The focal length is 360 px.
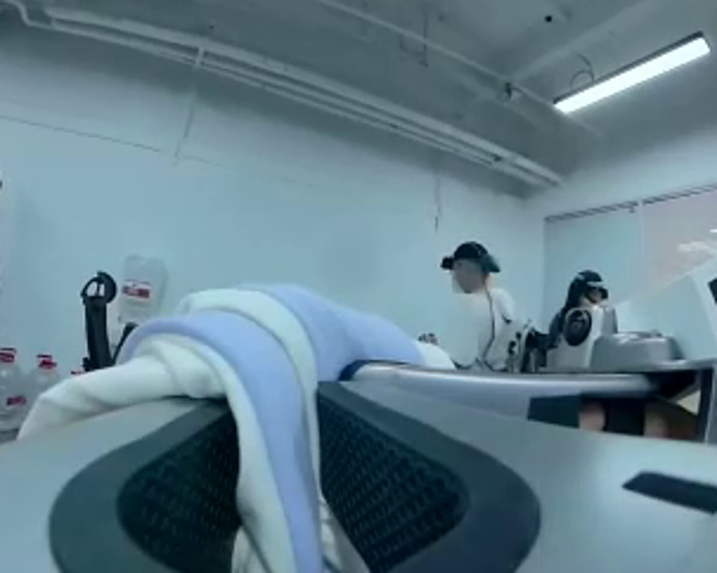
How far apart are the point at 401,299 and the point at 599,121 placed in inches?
99.04

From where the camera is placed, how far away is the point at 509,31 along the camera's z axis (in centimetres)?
258.9

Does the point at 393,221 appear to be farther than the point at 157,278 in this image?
Yes

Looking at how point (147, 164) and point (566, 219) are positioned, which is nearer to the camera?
point (147, 164)

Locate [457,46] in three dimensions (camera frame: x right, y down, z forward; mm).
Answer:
(987, -2072, 2766)

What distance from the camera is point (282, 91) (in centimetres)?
220.7

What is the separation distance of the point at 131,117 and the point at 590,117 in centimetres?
404.2

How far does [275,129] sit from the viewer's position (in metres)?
2.525

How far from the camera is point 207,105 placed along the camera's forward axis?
7.380 feet

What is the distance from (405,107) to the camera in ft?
7.968

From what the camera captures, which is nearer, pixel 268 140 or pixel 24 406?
pixel 24 406

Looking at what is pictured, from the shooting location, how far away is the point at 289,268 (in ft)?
8.546

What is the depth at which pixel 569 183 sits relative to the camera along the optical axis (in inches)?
133.79

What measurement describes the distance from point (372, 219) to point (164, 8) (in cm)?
237.9

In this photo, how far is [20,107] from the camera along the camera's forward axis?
155.6 centimetres

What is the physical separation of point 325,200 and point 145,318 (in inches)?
62.24

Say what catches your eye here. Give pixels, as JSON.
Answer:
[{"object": "cloth", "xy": [256, 425]}]

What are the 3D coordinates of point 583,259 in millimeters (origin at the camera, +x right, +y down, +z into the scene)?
(2128, -180, 3272)
